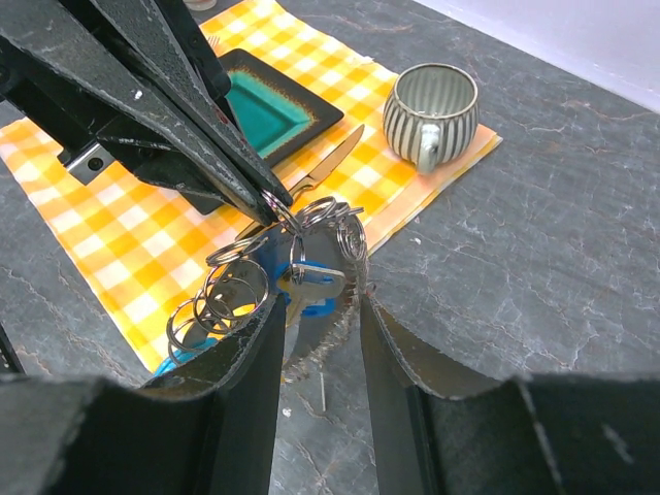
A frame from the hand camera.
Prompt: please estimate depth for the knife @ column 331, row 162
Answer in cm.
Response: 45.9 centimeters

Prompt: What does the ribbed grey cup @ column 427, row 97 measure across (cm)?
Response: 9.4 centimeters

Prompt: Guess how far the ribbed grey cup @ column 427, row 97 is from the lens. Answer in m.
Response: 0.447 meters

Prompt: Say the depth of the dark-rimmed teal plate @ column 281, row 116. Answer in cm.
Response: 49.3 centimeters

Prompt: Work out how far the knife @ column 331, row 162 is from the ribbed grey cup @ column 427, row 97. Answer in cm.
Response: 12.8 centimeters

